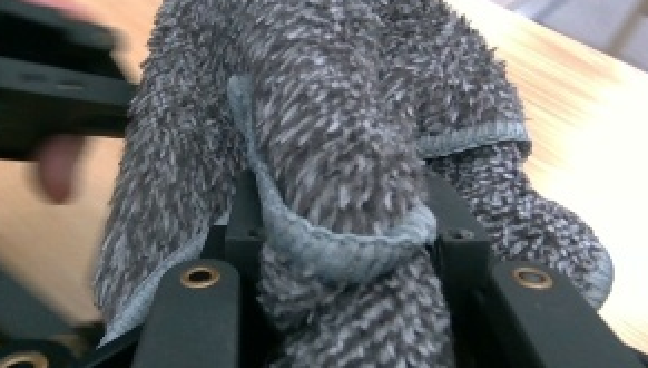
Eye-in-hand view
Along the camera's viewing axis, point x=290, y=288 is 6.7 centimetres out.
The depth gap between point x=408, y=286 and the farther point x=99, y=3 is 31.0 centimetres.
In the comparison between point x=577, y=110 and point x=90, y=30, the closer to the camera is point x=90, y=30.
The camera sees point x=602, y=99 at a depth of 39.4 centimetres.
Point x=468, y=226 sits 7.5 centimetres from the camera.
